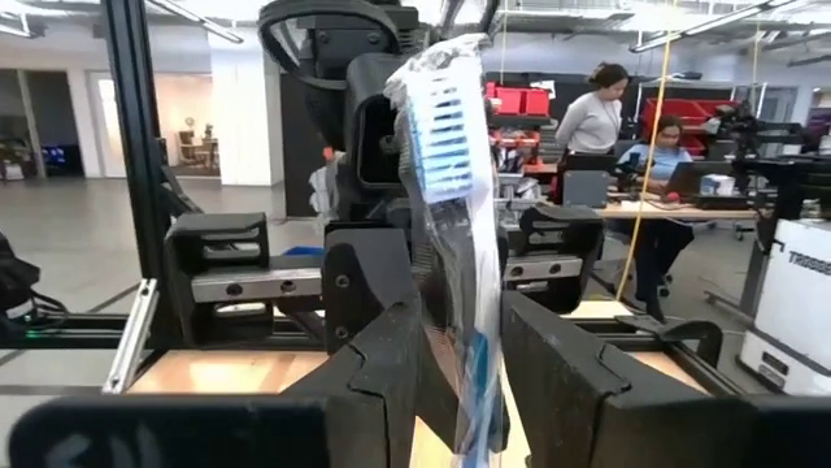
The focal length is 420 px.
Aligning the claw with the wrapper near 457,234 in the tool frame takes 1 mm to the left and 20 mm up.
